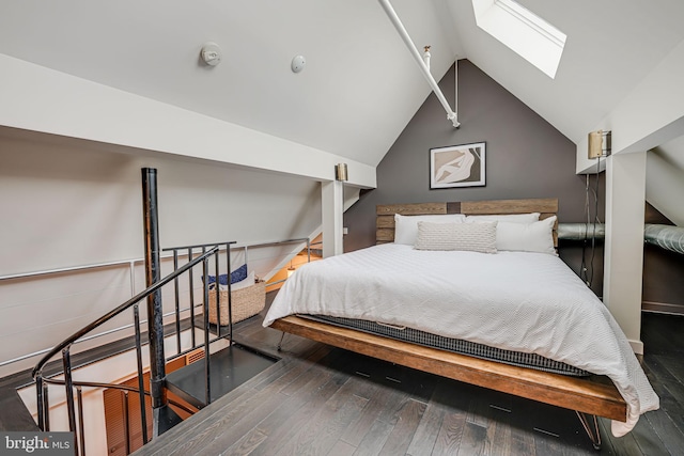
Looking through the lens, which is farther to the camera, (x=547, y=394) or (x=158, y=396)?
(x=158, y=396)

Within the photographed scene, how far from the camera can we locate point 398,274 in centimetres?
182

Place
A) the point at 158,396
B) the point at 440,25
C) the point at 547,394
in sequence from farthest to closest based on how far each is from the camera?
the point at 440,25, the point at 158,396, the point at 547,394

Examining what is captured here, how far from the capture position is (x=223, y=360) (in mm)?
2225

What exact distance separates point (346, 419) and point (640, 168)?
8.55 feet

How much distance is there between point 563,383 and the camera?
4.26 feet

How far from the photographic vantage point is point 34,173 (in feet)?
5.26

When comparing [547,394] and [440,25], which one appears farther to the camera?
[440,25]

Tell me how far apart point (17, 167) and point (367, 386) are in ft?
7.81

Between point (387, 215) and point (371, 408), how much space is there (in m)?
2.77

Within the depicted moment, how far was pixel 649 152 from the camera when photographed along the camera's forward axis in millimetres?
2324

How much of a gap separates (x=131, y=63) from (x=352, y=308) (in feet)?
6.11

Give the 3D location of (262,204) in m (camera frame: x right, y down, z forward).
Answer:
(-0.91, -0.27, 3.20)

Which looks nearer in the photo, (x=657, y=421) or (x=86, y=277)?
(x=657, y=421)

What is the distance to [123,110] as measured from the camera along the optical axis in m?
1.52

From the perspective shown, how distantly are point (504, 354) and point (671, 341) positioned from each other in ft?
6.53

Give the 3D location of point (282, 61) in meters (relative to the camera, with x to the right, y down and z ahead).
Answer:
(-0.42, -1.19, 1.99)

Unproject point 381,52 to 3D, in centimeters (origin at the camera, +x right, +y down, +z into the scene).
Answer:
(36, -162, 258)

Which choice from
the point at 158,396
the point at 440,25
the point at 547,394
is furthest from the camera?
the point at 440,25

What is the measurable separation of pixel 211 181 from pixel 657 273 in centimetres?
452

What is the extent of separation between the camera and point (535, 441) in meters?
1.32

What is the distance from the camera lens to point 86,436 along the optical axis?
2.39m

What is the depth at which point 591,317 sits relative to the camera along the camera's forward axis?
1252 mm
